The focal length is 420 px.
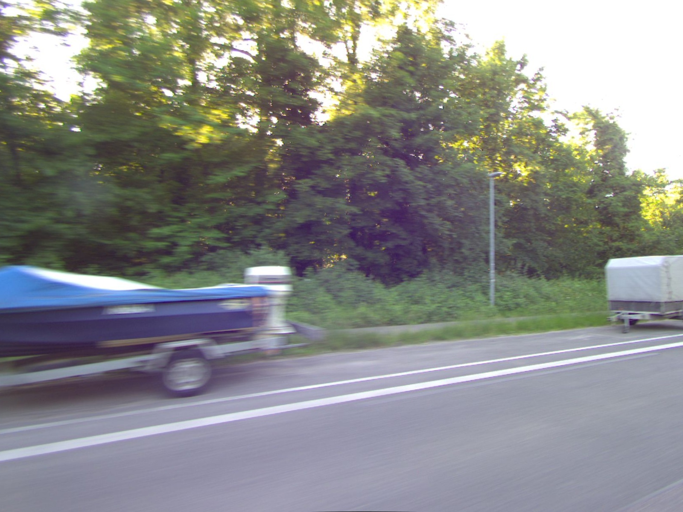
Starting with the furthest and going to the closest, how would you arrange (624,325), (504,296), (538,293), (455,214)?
(455,214) → (538,293) → (504,296) → (624,325)

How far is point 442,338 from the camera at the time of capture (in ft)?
30.9

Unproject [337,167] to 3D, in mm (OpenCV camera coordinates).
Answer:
(-138, -3201, 15793)

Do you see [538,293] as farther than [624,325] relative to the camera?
Yes

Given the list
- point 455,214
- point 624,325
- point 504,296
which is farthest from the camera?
point 455,214

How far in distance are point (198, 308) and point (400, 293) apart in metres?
10.2

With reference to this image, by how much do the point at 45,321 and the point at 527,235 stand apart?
26.8 m

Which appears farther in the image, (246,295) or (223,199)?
(223,199)

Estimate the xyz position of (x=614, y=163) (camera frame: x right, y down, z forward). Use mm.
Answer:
(15503, -5054, 23056)

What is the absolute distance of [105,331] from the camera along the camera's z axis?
509 cm

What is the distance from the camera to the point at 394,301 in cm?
1436

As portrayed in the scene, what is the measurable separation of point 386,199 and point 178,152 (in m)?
7.89

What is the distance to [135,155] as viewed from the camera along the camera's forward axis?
49.1 ft

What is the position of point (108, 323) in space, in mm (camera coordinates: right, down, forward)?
(-2714, 754, 5081)

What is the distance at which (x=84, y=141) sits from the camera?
564 inches

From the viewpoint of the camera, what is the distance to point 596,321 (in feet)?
40.1

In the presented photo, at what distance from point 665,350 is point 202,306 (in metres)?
8.22

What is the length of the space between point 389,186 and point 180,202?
9.94m

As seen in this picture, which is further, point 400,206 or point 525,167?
point 525,167

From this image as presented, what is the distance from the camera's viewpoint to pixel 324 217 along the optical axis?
18.7m

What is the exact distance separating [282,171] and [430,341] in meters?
9.49

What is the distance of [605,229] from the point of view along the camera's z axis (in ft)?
79.9

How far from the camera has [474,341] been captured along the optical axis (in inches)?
353
